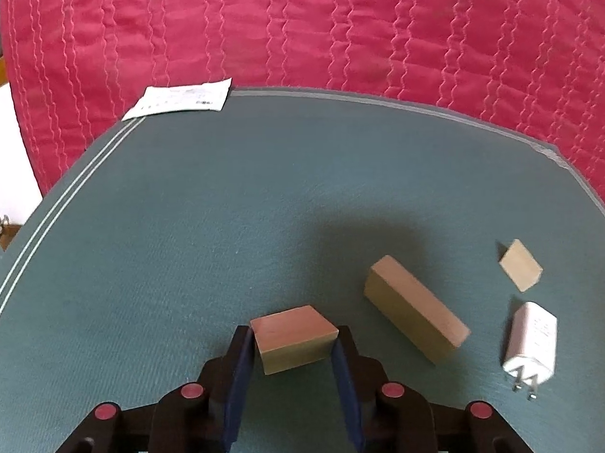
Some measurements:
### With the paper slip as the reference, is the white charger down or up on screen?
down

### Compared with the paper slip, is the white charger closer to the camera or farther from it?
closer

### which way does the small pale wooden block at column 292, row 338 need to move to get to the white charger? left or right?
right

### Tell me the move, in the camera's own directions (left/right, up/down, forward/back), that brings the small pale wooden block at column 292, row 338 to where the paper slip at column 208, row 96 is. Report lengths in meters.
left 0.121, up 0.257 and forward 0.253

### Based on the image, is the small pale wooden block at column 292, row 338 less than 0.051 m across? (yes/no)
Yes

